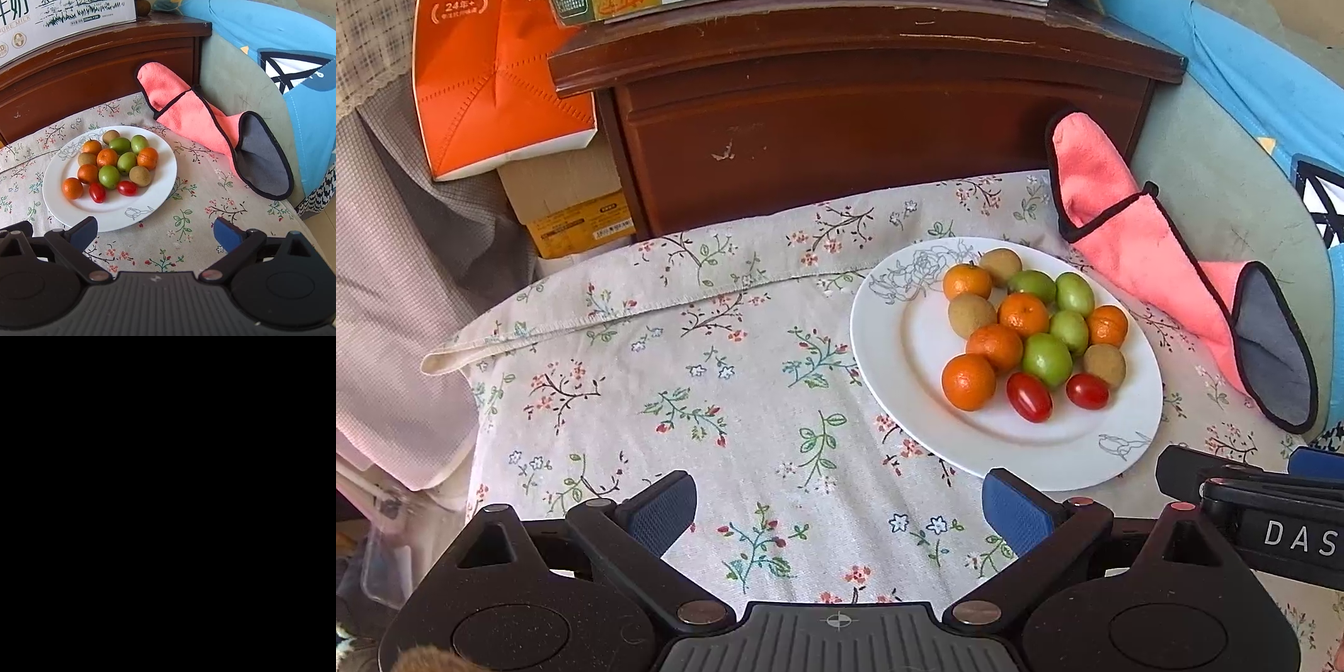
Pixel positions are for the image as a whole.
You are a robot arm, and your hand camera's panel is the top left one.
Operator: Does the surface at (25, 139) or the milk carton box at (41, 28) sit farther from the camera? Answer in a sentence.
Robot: Out of the surface at (25, 139) and the milk carton box at (41, 28), the one further from the camera is the surface at (25, 139).
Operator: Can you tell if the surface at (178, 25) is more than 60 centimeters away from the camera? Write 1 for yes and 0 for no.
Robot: 0
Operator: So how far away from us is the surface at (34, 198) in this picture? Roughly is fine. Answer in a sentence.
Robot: Looking through the camera, the surface at (34, 198) is about 24 centimeters away.
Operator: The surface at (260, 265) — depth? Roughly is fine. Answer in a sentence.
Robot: In this image, the depth of the surface at (260, 265) is roughly 6 centimeters.
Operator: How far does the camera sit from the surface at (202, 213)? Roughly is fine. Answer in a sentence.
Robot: The camera is separated from the surface at (202, 213) by 24 centimeters.
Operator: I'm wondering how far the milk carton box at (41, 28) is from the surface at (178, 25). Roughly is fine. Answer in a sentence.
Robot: Going straight from the surface at (178, 25) to the milk carton box at (41, 28) covers 25 centimeters.
